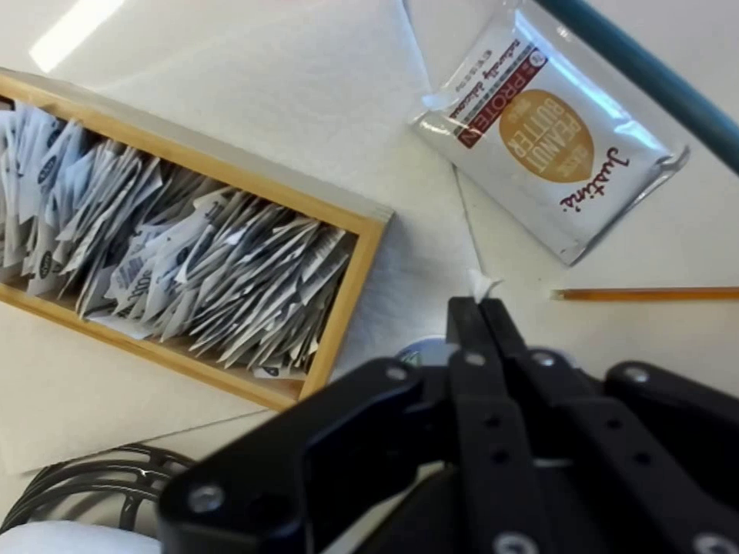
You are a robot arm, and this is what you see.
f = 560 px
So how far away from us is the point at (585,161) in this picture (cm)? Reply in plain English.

Roughly 25.2 centimeters from the viewpoint.

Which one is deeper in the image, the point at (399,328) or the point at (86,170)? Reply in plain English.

The point at (399,328) is more distant.

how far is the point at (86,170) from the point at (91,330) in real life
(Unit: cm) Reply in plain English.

Looks like 6.6 centimeters.

